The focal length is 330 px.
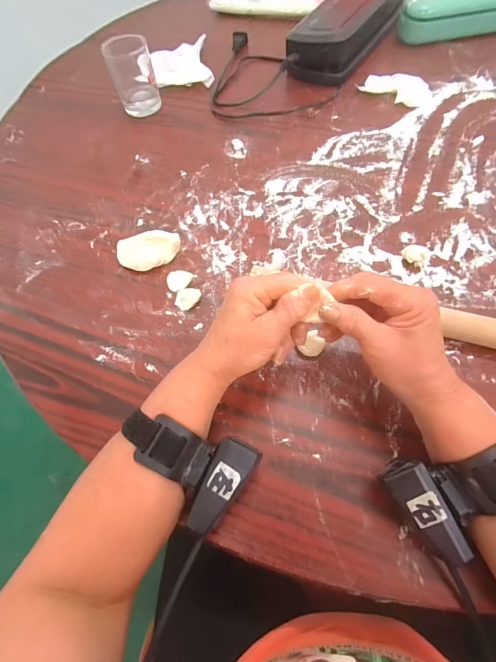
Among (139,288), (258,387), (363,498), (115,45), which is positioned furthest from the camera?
(115,45)

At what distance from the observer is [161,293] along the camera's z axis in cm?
37.2

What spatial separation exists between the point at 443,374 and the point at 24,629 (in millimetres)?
299

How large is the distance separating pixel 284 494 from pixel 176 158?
0.46 m

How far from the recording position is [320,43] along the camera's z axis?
0.52 metres

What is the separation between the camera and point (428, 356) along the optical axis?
0.749 ft

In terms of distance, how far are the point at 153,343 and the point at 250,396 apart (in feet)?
0.38

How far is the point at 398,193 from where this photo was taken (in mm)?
421

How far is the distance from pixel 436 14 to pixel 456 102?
7.95 inches

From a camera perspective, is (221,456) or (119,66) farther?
(119,66)

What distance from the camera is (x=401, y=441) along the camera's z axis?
28.7cm

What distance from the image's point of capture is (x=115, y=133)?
522 millimetres

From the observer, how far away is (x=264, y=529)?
0.27m

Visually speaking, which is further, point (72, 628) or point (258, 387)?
point (258, 387)

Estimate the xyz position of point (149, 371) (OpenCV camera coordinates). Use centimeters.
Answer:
(-9.9, 4.1, 33.1)

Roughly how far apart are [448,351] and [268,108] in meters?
0.46

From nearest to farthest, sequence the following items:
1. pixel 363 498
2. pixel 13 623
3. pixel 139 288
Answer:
pixel 13 623 < pixel 363 498 < pixel 139 288

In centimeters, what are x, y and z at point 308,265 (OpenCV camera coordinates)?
(6.9, -7.5, 37.7)

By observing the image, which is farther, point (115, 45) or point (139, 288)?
point (115, 45)

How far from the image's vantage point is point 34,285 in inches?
15.44

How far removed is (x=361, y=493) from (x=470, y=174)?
0.42 meters

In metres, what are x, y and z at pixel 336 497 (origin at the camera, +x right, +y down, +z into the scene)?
(0.073, 0.137, 0.273)

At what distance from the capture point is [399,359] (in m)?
0.23
